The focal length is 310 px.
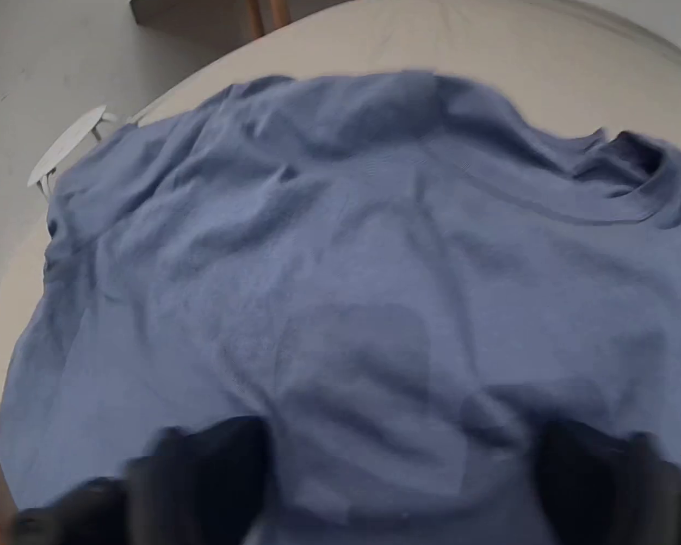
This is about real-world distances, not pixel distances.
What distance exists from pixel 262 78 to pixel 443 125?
0.480 ft

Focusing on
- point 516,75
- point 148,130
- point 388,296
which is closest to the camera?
point 388,296

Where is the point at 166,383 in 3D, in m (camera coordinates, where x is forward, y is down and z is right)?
(0.156, 0.061, -0.103)

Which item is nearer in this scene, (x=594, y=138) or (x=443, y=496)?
(x=443, y=496)

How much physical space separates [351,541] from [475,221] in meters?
0.172

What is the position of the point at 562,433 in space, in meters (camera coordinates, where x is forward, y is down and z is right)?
(0.086, 0.063, 0.082)

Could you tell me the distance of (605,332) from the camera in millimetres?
112

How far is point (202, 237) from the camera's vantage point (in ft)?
0.616

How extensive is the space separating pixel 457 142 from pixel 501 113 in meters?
0.037

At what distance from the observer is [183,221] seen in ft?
0.678

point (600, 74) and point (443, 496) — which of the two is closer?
point (443, 496)

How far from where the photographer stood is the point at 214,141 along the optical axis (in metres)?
0.220

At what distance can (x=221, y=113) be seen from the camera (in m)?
0.202

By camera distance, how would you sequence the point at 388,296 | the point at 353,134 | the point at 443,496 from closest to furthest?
the point at 443,496 < the point at 388,296 < the point at 353,134

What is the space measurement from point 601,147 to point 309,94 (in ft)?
0.724

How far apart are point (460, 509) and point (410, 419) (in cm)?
4.6

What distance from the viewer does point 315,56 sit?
0.284 meters

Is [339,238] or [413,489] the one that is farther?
[339,238]

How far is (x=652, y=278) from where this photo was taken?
0.116m

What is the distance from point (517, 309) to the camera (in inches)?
5.17

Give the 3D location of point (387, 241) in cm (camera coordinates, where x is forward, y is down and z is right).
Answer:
(15.6, -1.6, 2.4)

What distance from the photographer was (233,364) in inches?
5.92

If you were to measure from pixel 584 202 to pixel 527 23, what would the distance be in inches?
17.53
